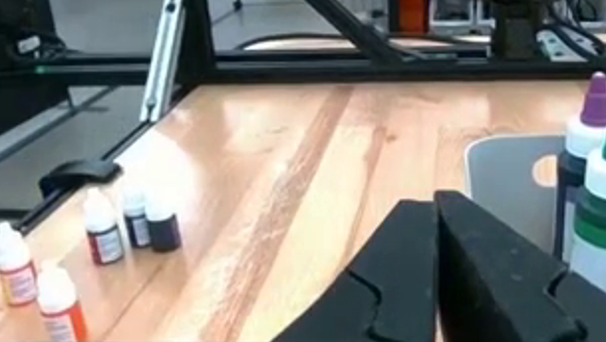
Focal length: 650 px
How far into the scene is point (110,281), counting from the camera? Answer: 41.2 cm
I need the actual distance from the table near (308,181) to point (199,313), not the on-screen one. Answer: 16.0 cm
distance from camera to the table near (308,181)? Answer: 50.3 cm
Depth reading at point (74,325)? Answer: 35.5 cm
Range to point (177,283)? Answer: 40.1 cm
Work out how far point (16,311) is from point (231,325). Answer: 12.9 cm
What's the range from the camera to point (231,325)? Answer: 36.1 cm
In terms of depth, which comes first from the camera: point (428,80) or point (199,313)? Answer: Point (199,313)
